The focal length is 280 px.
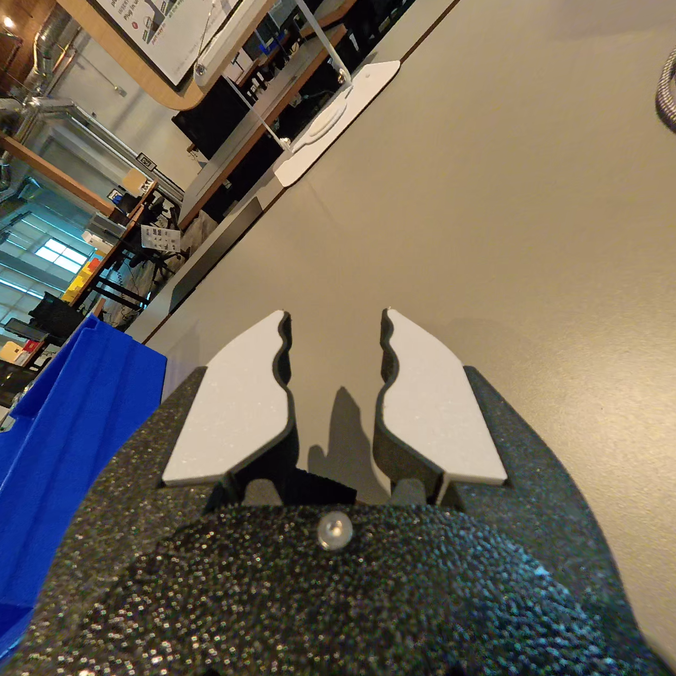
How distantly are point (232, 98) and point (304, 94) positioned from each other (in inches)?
48.26

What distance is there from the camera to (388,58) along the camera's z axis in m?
0.428

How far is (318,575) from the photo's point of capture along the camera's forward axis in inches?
1.75

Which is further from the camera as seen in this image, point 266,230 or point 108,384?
point 266,230

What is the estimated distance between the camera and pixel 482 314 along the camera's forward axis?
15.1 centimetres

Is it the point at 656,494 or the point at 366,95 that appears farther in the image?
the point at 366,95

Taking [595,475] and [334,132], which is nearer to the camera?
[595,475]

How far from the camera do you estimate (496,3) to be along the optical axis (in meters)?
0.299

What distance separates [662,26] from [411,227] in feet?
0.561

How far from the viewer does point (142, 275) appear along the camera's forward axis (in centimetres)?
473.5

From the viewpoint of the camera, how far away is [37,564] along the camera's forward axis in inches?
7.34

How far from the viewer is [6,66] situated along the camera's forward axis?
434.6 centimetres

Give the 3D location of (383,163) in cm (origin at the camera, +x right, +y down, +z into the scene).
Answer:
(4.6, -17.9, 29.1)

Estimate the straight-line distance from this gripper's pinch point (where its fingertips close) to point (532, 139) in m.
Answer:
0.179

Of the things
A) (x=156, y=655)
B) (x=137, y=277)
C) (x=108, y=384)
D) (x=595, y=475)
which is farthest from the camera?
(x=137, y=277)

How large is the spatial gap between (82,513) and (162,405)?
0.028m

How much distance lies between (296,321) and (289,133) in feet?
5.890

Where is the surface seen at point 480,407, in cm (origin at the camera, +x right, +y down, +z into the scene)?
(4.0, 2.0, 8.0)

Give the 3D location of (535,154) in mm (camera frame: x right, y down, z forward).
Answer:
(124, -115, 178)

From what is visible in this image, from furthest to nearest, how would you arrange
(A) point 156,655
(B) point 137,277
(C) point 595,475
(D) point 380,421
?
(B) point 137,277 > (C) point 595,475 > (D) point 380,421 > (A) point 156,655

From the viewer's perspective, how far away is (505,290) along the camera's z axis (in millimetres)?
149

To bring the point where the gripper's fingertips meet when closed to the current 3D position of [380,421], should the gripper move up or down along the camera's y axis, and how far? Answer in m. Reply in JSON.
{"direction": "down", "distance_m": 0.032}

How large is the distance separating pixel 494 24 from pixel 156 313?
659mm

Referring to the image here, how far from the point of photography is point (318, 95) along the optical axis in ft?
4.557

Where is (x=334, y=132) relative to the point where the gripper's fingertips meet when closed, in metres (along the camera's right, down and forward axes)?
(-0.005, -0.289, 0.267)

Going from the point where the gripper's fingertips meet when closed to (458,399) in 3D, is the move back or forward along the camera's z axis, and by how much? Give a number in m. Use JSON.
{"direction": "back", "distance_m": 0.062}

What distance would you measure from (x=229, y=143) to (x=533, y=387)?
2.218 meters
